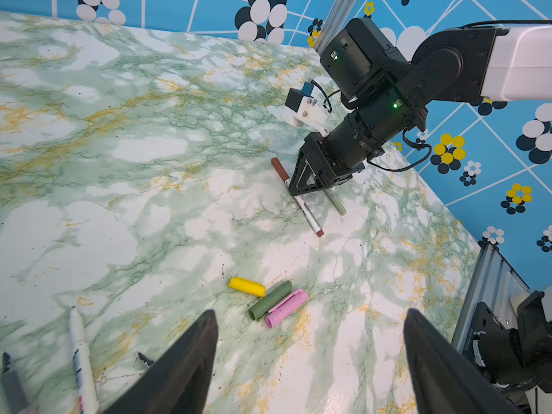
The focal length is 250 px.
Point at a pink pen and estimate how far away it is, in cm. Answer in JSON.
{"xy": [298, 297], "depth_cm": 29.4}
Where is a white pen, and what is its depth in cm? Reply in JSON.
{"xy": [88, 402], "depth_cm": 17.8}
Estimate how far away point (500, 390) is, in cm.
36.2
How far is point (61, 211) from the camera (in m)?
0.238
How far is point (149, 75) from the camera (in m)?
0.385
